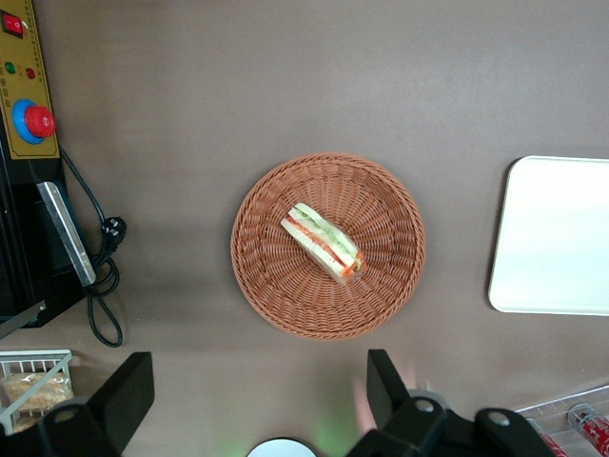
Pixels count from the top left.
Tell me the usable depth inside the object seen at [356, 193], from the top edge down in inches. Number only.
1.7
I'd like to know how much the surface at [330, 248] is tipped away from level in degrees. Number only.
52
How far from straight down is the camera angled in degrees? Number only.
12
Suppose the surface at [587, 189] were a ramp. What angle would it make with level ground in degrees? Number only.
0
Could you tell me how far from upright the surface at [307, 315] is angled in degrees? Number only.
45
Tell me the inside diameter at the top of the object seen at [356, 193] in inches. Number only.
10.9
